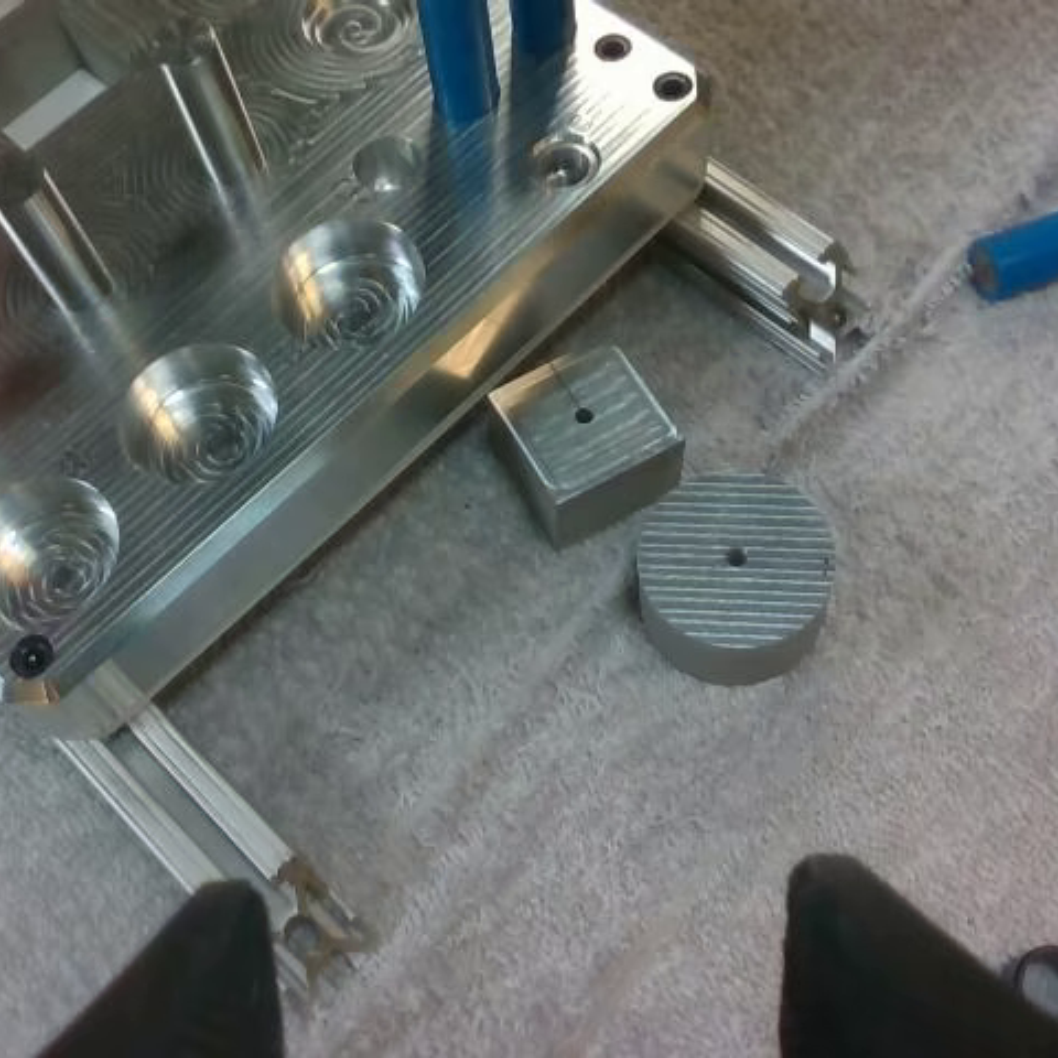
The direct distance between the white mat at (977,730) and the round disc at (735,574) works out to 74 mm.
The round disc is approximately 49 mm in width.
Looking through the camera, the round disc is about 336 mm away.
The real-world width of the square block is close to 44 mm.
